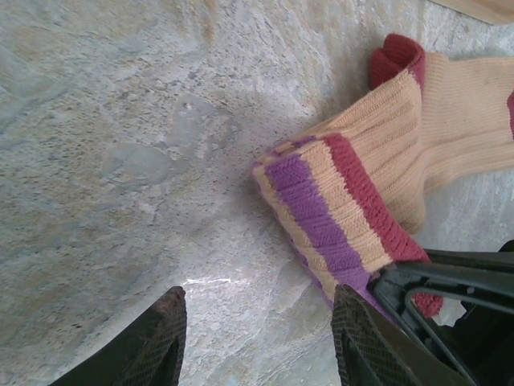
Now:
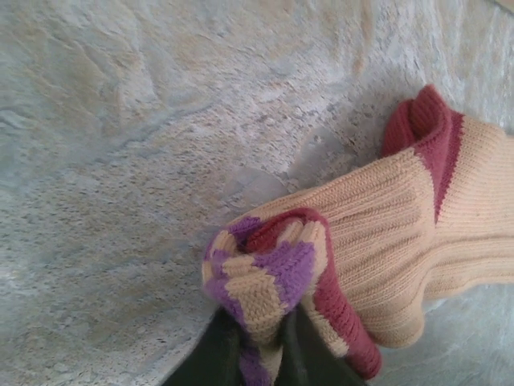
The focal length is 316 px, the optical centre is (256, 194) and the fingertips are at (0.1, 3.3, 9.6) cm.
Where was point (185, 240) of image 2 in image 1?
[74, 222]
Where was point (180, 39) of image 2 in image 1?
[14, 32]
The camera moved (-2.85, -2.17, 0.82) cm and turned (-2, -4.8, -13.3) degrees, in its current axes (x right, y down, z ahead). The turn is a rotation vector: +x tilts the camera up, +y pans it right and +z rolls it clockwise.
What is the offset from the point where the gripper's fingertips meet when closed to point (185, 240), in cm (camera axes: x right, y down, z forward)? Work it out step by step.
Same point in image 1: (74, 222)
Lens distortion: small
With the camera's turn undone = (74, 222) rotated by (2, 4.8, 13.3) degrees = (107, 172)
Disparity in x = 107 − 185 = -78 px
Pixels from centre = 107 − 256 = -149 px
Depth = (focal length × move right − pixels from centre × move ahead) ÷ disparity = (316 × (-2.85) − (-149) × 0.82) ÷ (-78) = (-900.6 − (-122.18)) ÷ (-78) = -778.42 ÷ (-78) = 10.0 cm
Right of the camera = (x − centre x) × depth ÷ focal length = (185 − 256) × 10.0 ÷ 316 = -2.2 cm
Down from the camera = (y − centre y) × depth ÷ focal length = (240 − 194) × 10.0 ÷ 316 = 1.5 cm
Offset = (right, down, depth) − fingertips = (-2.2, 1.5, 10.0) − (0.1, 3.3, 9.6) = (-2.3, -1.8, 0.4) cm
Would the fingertips close on that exact spot? maybe
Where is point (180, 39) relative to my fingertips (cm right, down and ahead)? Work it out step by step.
Same point in image 1: (14, 32)
Lens distortion: small
With the camera's turn undone = (14, 32) rotated by (2, 4.8, 13.3) degrees = (91, -20)
Disparity in x = 91 − 180 = -89 px
Pixels from centre = 91 − 256 = -165 px
Depth = (focal length × move right − pixels from centre × move ahead) ÷ disparity = (316 × (-2.85) − (-165) × 0.82) ÷ (-89) = (-900.6 − (-135.3)) ÷ (-89) = -765.3 ÷ (-89) = 8.6 cm
Right of the camera = (x − centre x) × depth ÷ focal length = (180 − 256) × 8.6 ÷ 316 = -2.1 cm
Down from the camera = (y − centre y) × depth ÷ focal length = (39 − 194) × 8.6 ÷ 316 = -4.2 cm
Offset = (right, down, depth) − fingertips = (-2.1, -4.2, 8.6) − (0.1, 3.3, 9.6) = (-2.2, -7.5, -1.0) cm
Would the fingertips close on that exact spot? no
